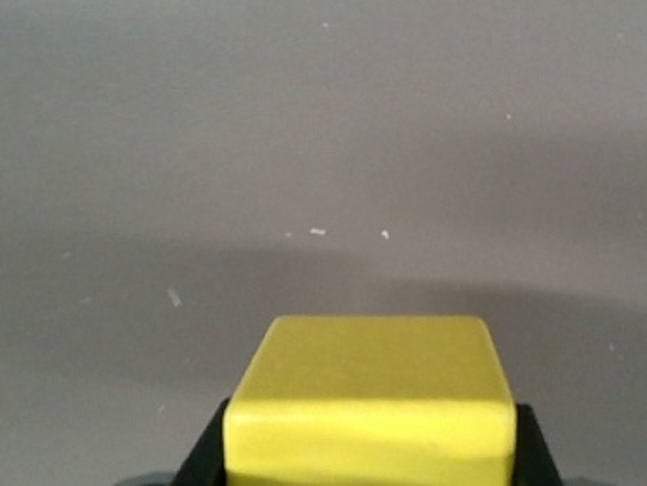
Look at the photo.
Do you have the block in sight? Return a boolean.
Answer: true
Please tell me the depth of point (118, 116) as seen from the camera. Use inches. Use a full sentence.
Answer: The range from the camera to point (118, 116) is 9.4 inches.
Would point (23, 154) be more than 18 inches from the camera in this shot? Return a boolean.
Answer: false
